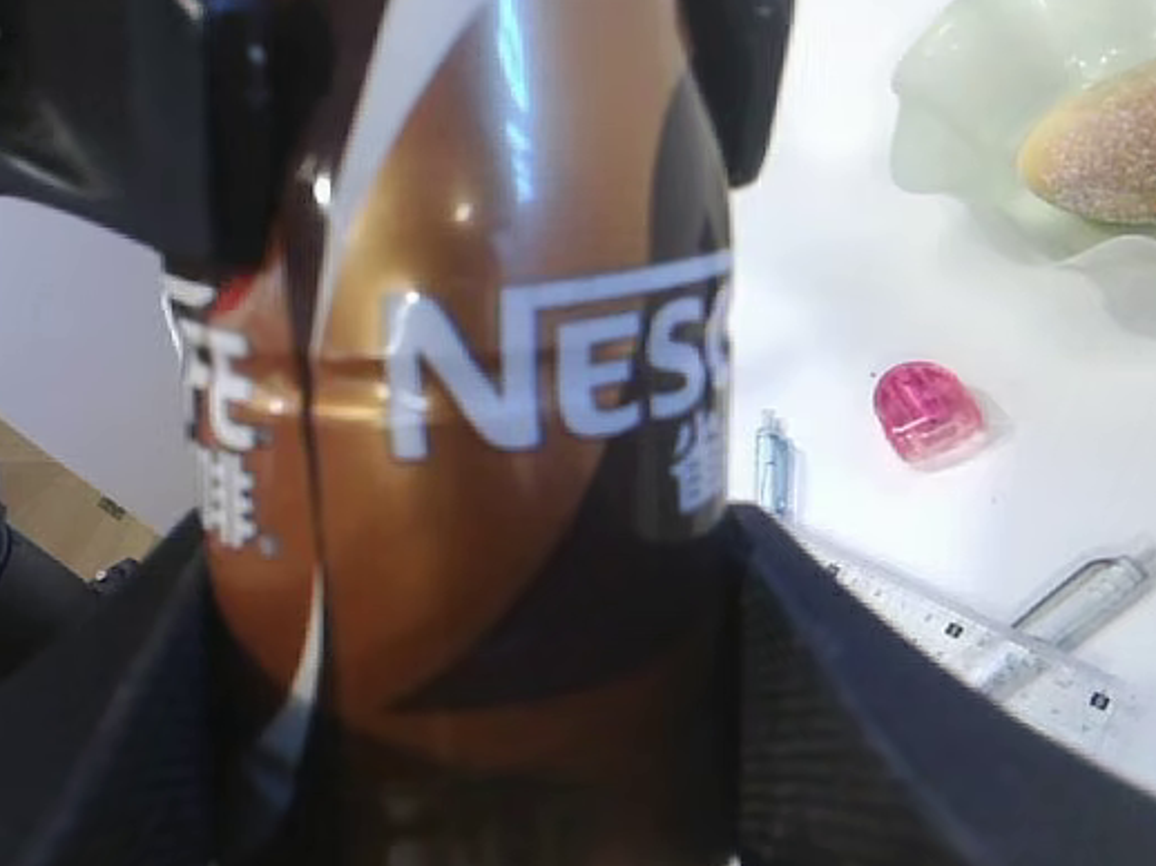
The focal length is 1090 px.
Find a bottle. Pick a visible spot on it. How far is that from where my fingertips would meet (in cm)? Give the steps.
Where the fingertips would meet: pixel (468, 533), depth: about 12.1 cm
Bottle: pixel (458, 400), depth: about 8.6 cm
Ahead = object depth - fingertip depth = 8.6 - 12.1 = -3.5 cm
Right of the fingertips: about 0.0 cm
Down from the fingertips: about -1.8 cm
Straight-line distance = sqrt(ahead^2 + right^2 + down^2) = sqrt((-3.5)^2 + 0.0^2 + (-1.8)^2) = 3.9 cm
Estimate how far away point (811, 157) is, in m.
0.611
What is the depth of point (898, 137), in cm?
51.6
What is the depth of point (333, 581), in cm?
8.9
